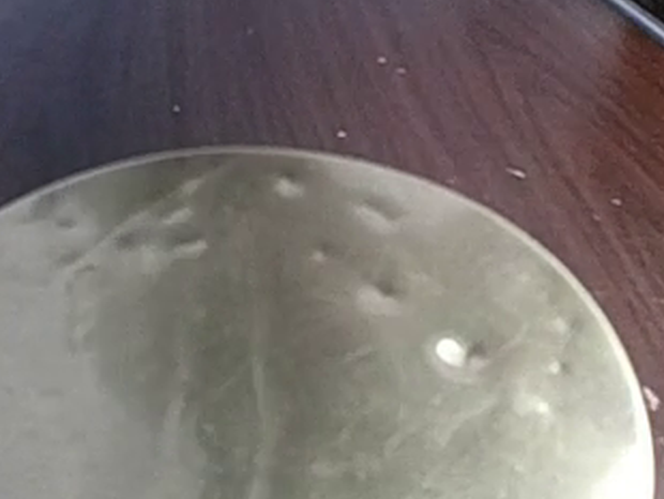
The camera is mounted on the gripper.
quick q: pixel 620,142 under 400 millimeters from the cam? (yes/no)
Yes
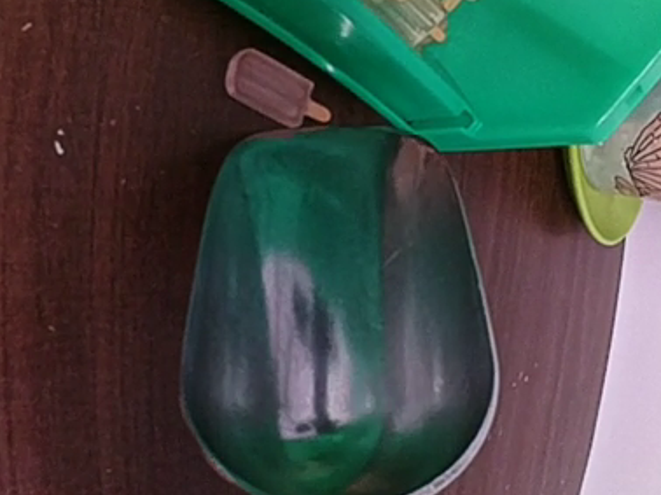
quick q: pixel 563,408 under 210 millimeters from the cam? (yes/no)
No
